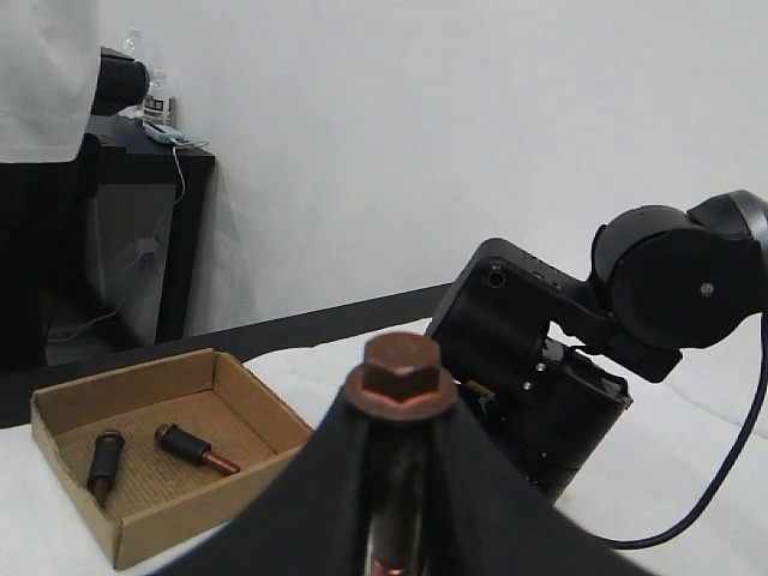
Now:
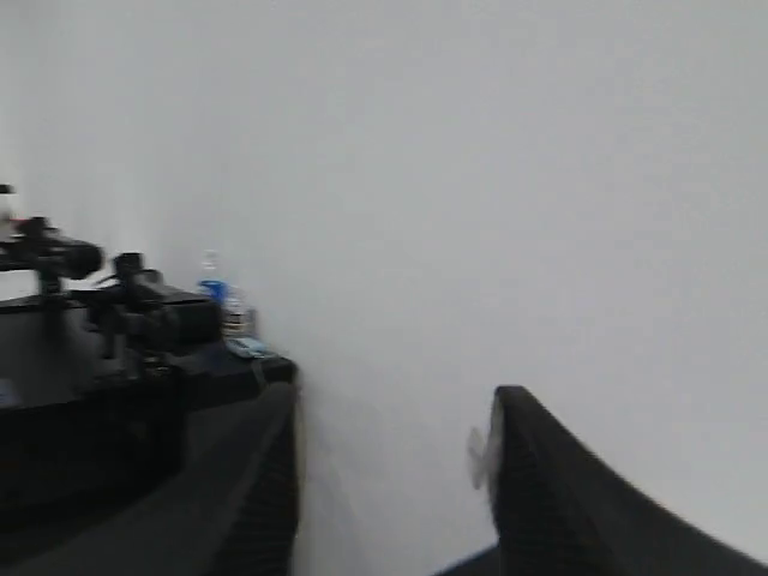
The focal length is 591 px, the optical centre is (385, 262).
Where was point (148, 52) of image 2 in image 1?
out of view
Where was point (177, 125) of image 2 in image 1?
out of view
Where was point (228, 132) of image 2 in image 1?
out of view
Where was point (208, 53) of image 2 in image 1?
out of view
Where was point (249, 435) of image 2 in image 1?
on the gripper
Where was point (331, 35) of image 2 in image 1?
out of view
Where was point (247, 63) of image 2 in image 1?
out of view
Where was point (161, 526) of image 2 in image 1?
on the gripper
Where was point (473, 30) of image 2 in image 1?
out of view
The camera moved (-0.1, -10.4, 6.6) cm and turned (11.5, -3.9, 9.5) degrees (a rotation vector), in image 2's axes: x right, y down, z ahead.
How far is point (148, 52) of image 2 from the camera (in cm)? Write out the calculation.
Match in image 1: out of view, so can't triangulate
Depth ≈ 75.7 cm
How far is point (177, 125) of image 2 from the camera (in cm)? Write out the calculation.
Match in image 1: out of view, so can't triangulate
Depth ≈ 73.5 cm
